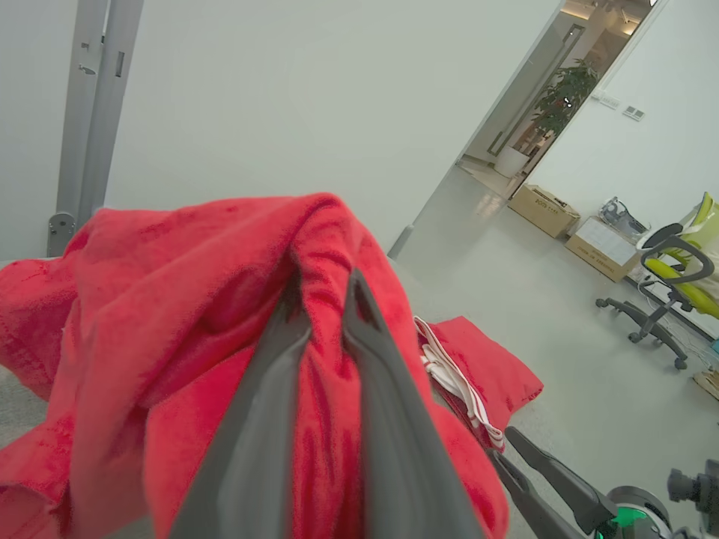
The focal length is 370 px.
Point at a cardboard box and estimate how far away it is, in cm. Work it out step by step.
Pixel: (549, 212)
Edge pixels: (518, 191), (569, 227)
Apparent size = sqrt((569 - 518)^2 + (227 - 191)^2) = 62 px
True size ≈ 52.2 cm
Distance = focal length * true size / apparent size = 370 * 52.2 / 62 = 311.5 cm
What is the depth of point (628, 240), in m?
2.733
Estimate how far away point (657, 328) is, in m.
2.120
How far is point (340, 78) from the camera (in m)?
0.688
